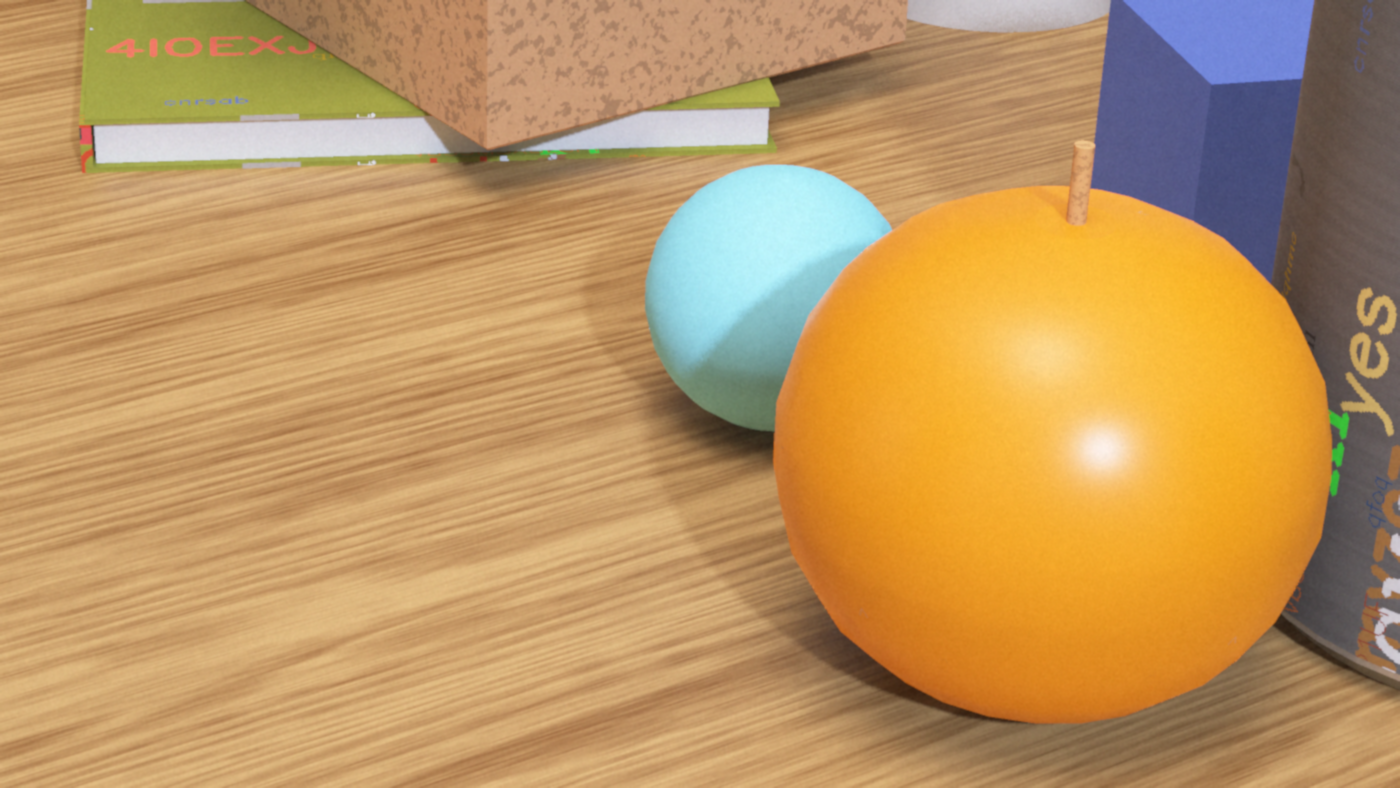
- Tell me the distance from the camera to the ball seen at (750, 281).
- approximately 40.9 centimeters
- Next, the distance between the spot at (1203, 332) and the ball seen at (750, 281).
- approximately 8.9 centimeters
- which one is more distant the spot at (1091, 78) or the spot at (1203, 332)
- the spot at (1091, 78)
